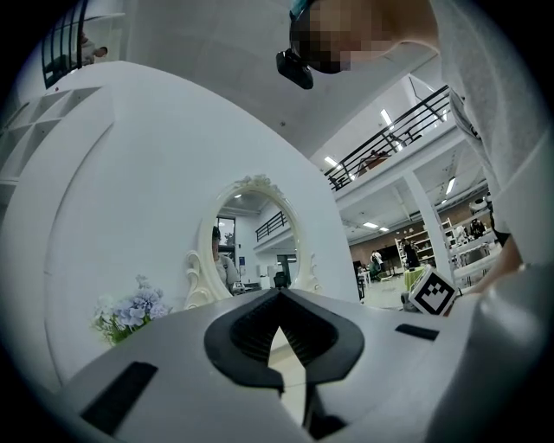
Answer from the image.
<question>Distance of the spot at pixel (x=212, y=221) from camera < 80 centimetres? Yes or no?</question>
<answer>yes</answer>
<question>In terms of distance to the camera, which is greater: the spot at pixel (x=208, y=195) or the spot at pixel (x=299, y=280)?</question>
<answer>spot at pixel (x=299, y=280)</answer>
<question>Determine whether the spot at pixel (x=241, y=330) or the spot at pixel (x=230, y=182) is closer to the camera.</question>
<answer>spot at pixel (x=241, y=330)</answer>
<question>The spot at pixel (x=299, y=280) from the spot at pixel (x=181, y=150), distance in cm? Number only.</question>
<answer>81.4</answer>
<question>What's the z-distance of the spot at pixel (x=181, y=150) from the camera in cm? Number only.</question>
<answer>46.2</answer>
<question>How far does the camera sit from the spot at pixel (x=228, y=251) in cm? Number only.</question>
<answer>49.7</answer>
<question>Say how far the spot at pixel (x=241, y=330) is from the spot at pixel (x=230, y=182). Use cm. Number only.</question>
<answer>56.8</answer>
